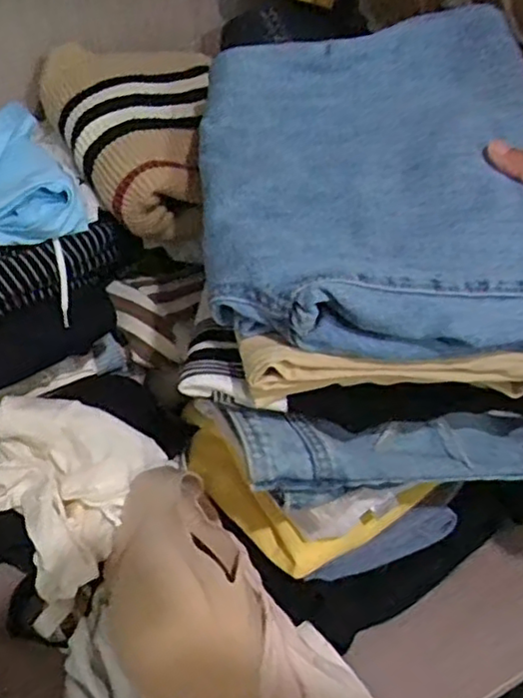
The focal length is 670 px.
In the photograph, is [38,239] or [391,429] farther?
[38,239]

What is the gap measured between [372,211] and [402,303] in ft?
0.31

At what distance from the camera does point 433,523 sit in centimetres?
52.9

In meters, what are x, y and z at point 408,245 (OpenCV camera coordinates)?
(0.086, -0.061, 0.396)

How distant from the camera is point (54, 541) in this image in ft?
1.59

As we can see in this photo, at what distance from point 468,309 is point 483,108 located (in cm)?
16.6

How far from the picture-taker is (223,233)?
397 millimetres

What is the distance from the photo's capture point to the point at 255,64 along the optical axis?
0.48 meters

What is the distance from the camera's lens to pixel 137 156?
1.695 feet

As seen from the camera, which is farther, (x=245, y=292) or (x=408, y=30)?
(x=408, y=30)

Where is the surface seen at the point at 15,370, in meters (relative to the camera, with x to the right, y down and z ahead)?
(-0.202, 0.018, 0.535)

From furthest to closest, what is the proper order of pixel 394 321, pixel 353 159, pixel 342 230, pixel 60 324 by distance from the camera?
pixel 60 324 > pixel 353 159 > pixel 342 230 > pixel 394 321

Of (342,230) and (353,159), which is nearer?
(342,230)

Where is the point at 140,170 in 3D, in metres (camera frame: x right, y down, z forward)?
(-0.091, -0.135, 0.492)

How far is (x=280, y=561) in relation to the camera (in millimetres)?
495

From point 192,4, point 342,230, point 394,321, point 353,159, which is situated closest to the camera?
point 394,321

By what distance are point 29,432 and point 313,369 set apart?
0.26 meters

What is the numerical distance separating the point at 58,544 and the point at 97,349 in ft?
0.64

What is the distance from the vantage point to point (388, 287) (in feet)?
1.15

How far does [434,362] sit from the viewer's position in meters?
0.37

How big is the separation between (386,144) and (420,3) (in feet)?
0.59

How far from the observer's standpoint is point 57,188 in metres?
0.49

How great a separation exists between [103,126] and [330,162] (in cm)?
19.4
